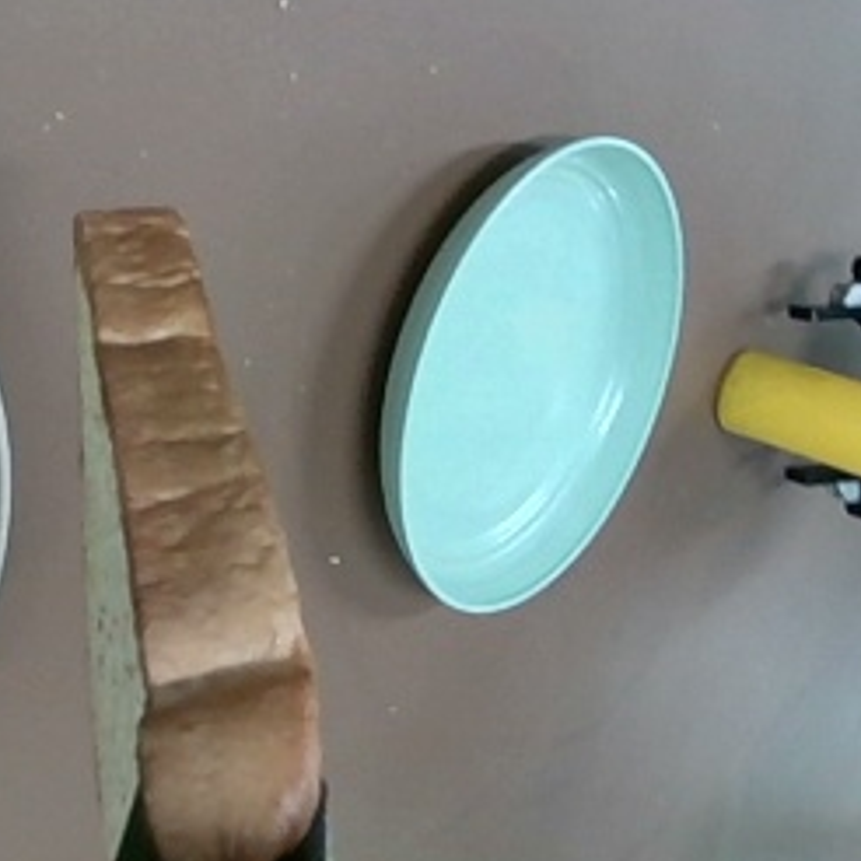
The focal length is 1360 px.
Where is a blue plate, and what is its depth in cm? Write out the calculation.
Pixel: (547, 316)
Endpoints: (444, 598), (616, 140)
Size in pixels = sqrt((616 - 444)^2 + (598 - 140)^2) = 489 px
Real size: about 19.7 cm
Depth = focal length * real size / size in pixels = 1360 * 19.7 / 489 = 54.8 cm
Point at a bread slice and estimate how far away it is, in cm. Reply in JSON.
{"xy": [204, 673], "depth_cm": 13.2}
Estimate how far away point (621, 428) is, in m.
0.628
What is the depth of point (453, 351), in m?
0.527
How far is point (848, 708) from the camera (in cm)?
118.8
